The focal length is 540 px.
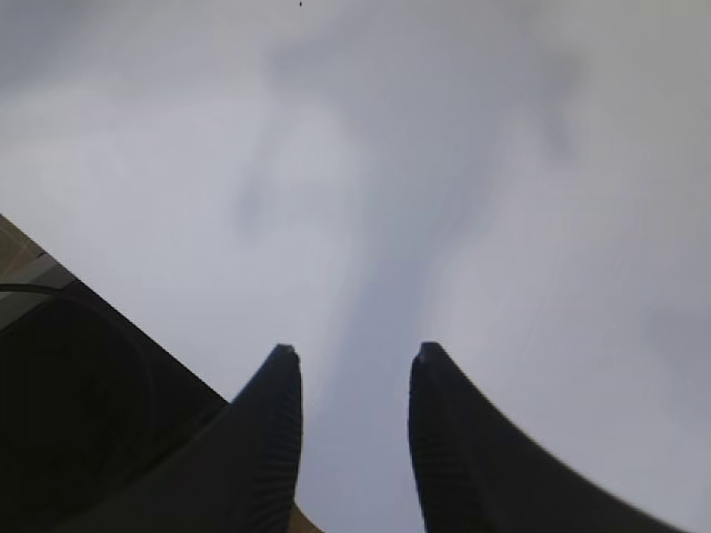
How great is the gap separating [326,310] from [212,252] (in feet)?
0.25

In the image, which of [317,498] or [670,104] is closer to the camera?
[670,104]

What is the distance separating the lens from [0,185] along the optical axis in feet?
1.09

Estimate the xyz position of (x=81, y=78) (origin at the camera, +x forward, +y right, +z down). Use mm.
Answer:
(321, -161, -98)

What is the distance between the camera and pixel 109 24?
31.7 cm

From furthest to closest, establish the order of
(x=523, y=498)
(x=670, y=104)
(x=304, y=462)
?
(x=304, y=462) > (x=670, y=104) > (x=523, y=498)

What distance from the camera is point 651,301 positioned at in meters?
0.30

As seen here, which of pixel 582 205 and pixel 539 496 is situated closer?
pixel 539 496

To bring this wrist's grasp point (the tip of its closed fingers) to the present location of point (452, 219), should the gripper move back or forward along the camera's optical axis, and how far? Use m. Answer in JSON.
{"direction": "forward", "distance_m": 0.189}

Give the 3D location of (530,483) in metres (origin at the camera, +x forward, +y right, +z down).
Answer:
(0.069, 0.022, 0.030)

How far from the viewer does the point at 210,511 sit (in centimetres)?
6.3

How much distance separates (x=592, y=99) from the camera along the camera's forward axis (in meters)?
0.30

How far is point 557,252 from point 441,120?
3.88 inches

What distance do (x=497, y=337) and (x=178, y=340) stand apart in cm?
18.9

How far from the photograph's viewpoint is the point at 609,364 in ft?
1.02

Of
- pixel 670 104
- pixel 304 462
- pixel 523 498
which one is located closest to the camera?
pixel 523 498

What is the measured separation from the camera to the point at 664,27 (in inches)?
11.51

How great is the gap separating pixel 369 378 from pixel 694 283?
0.19 meters

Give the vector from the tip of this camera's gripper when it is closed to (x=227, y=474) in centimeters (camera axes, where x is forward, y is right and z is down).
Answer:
(-5.0, -1.6, 0.4)

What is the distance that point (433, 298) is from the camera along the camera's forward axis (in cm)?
31.5

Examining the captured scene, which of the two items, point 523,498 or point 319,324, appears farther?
point 319,324

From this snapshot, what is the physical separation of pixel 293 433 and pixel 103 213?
10.58 inches

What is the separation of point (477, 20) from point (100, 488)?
0.47 meters

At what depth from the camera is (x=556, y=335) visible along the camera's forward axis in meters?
0.31

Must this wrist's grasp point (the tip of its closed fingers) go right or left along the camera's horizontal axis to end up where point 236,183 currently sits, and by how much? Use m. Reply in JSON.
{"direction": "left", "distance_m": 0.070}

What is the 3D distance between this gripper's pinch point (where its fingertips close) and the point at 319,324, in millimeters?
203

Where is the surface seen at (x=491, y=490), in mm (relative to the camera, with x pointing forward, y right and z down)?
(67, 16, 30)
